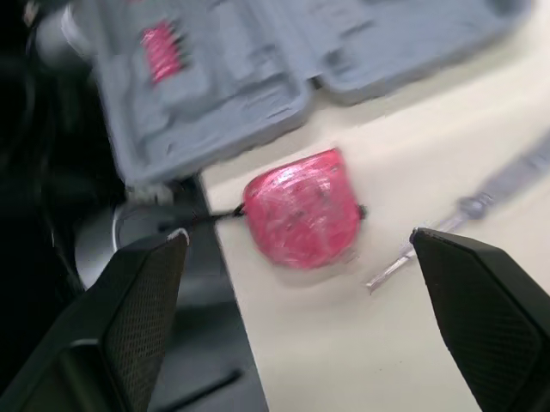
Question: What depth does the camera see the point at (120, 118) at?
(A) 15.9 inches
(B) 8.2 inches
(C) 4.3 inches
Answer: (B)

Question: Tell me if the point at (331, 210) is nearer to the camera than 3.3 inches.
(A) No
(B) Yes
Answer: (A)

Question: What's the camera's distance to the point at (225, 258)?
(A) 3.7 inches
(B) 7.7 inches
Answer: (B)

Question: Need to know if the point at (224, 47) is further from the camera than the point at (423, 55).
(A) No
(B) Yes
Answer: (B)

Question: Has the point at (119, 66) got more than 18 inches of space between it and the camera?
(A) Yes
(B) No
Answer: (B)

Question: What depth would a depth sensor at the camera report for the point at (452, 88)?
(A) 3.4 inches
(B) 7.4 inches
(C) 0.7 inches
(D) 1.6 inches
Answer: (B)

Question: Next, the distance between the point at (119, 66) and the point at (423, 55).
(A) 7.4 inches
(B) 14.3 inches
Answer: (A)

